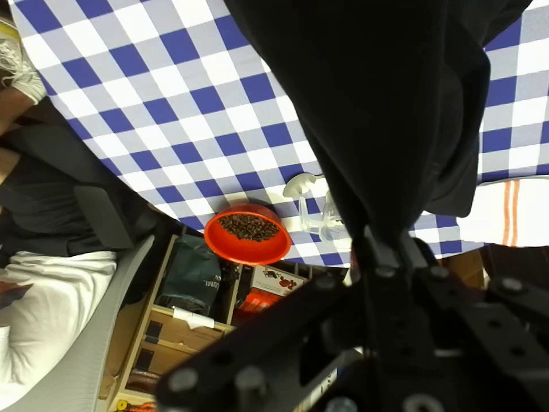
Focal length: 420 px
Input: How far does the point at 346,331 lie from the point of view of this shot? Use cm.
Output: 12.2 centimetres, roughly.
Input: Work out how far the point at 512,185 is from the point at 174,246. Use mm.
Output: The distance is about 1501 millimetres.
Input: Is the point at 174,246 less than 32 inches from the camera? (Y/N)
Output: N.
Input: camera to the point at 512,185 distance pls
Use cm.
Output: Estimated at 64.4 centimetres.
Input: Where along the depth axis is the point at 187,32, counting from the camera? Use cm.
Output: It's about 56.3 centimetres away.
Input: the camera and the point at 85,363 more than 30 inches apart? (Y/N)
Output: Y.
